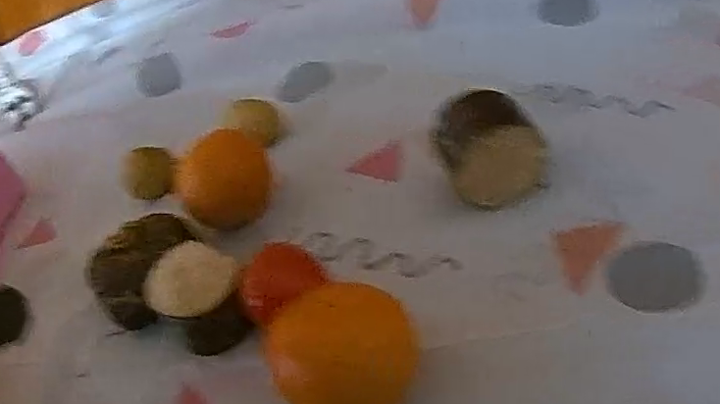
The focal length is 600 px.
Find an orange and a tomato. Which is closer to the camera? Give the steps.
Orange: pixel (340, 350), depth ≈ 14.7 cm
Tomato: pixel (281, 270), depth ≈ 17.9 cm
Depths: 14.7 < 17.9
Closer to the camera: orange
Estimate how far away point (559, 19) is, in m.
0.28
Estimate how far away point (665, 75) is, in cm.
24.1
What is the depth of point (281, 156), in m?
0.25
